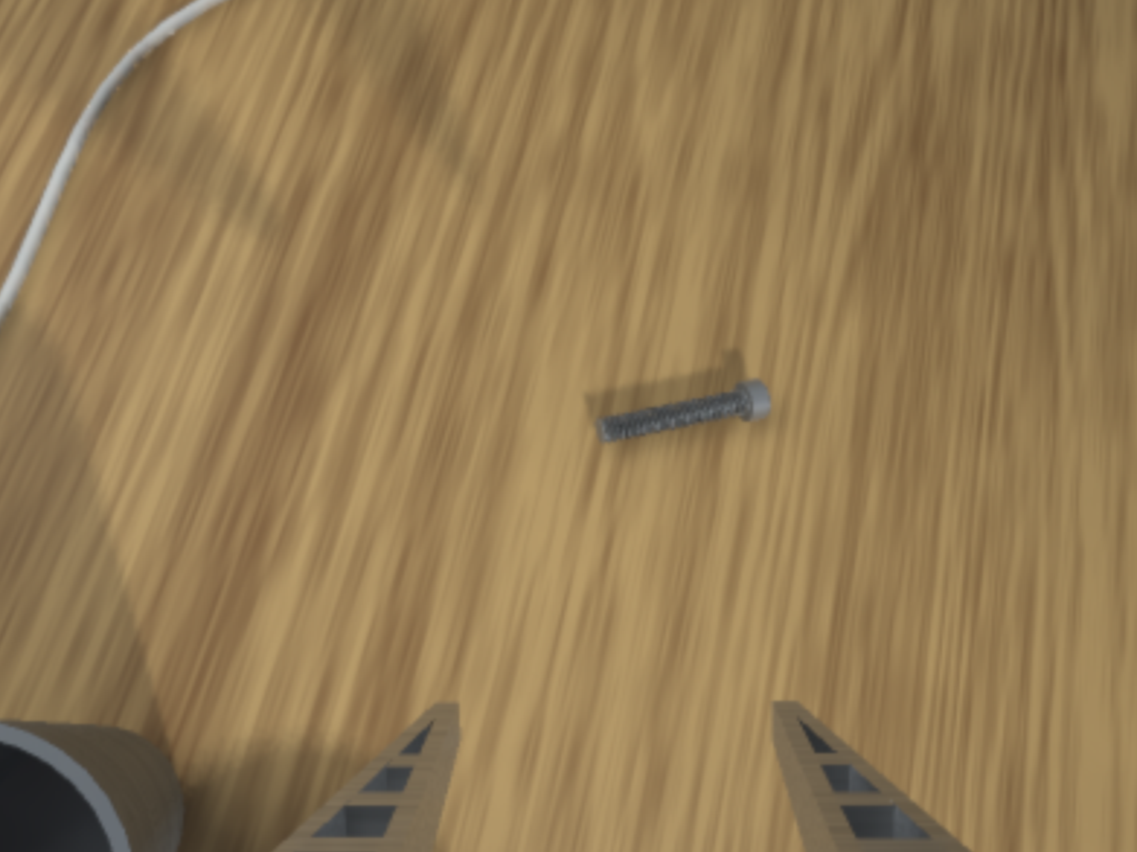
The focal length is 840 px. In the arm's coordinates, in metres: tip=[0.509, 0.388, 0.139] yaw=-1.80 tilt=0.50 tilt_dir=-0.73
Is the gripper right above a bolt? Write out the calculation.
Bolt: at (687, 414)
Where the gripper would land: (517, 679)
Gap right in the image ~ 0.060 m
Gap up in the image ~ 0.092 m
Image right, in the arm's axes = (cos(yaw), sin(yaw)) = (cos(-1.80), sin(-1.80)) = (-0.227, -0.974)
Image up, in the arm's axes = (-sin(yaw), cos(yaw)) = (0.974, -0.227)
Move = gap right * image right + gap up * image up = 0.060 * (-0.227, -0.974) + 0.092 * (0.974, -0.227) = (0.076, -0.079) m
Target = tip + move = (0.509, 0.388) + (0.076, -0.079) = (0.585, 0.309) m
Distance to move = sqrt(0.076**2 + (-0.079)**2) = 0.110 m
Lined up (within 0.02 m)? 0.110 >= 0.02, so no
